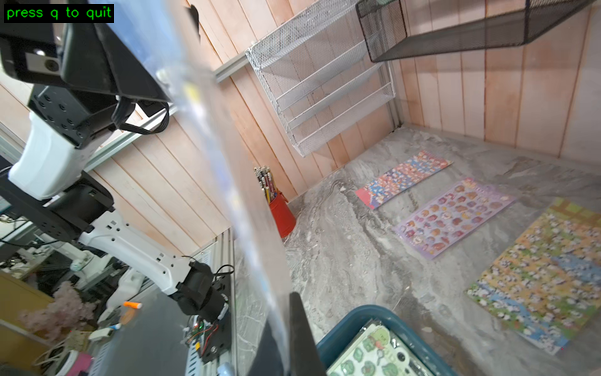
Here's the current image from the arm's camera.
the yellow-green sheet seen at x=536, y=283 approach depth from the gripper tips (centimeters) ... 14
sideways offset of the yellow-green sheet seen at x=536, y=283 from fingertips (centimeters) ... right by 34
